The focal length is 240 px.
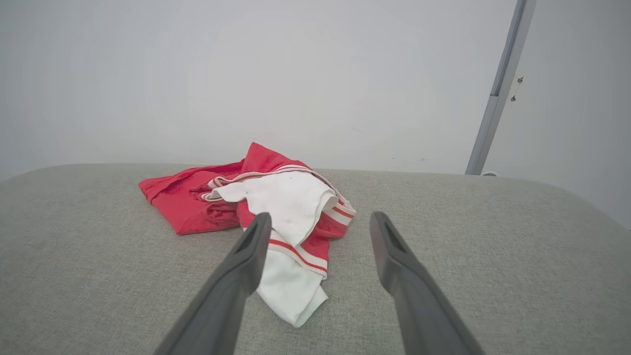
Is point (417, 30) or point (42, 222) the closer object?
point (42, 222)

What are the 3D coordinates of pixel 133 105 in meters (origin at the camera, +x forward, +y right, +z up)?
(0.547, -0.407, 0.163)

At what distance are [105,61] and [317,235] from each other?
23.74 inches

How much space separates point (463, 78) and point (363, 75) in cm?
18.6

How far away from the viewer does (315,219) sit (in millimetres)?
204

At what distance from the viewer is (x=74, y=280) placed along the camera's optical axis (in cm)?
22.3

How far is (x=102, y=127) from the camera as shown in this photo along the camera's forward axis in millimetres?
583

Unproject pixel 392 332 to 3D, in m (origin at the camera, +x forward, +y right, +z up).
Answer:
(0.176, 0.058, -0.113)

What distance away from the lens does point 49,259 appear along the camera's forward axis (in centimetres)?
24.8

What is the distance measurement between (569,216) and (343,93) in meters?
0.387

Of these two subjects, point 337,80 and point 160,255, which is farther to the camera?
point 337,80

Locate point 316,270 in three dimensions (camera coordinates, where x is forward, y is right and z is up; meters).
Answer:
(0.205, 0.003, -0.079)

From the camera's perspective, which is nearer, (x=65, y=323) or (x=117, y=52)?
(x=65, y=323)

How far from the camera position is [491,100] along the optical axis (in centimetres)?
49.0

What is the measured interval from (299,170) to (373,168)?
0.327m

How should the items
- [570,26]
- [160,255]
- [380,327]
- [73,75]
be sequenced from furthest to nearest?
[73,75] > [570,26] > [160,255] > [380,327]

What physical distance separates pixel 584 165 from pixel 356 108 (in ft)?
1.848

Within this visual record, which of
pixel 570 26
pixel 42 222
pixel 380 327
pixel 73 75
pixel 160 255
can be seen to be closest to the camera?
pixel 380 327

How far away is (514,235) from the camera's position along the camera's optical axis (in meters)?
0.256

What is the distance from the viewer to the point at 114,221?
29.6 cm

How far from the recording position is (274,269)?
0.629 ft

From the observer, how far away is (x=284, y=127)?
53.0 centimetres

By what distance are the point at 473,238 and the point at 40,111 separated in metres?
0.942
